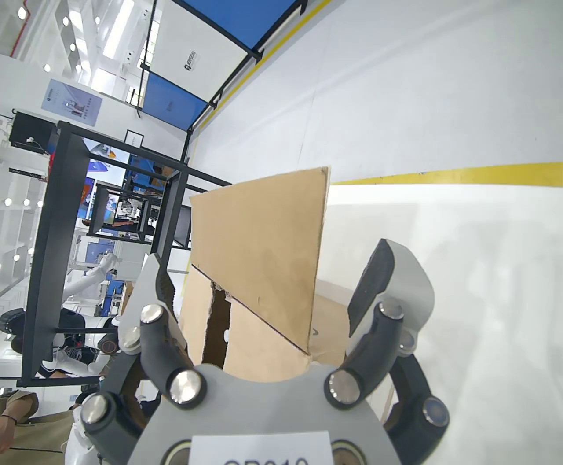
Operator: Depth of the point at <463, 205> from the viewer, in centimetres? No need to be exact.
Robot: 21 cm.
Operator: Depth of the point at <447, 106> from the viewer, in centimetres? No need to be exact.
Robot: 78 cm.
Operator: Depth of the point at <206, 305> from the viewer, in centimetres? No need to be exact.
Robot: 28 cm.
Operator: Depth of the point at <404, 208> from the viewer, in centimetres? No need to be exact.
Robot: 26 cm.
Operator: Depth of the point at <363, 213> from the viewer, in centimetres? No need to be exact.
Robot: 31 cm.
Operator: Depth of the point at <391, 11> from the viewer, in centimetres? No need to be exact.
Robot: 110 cm.
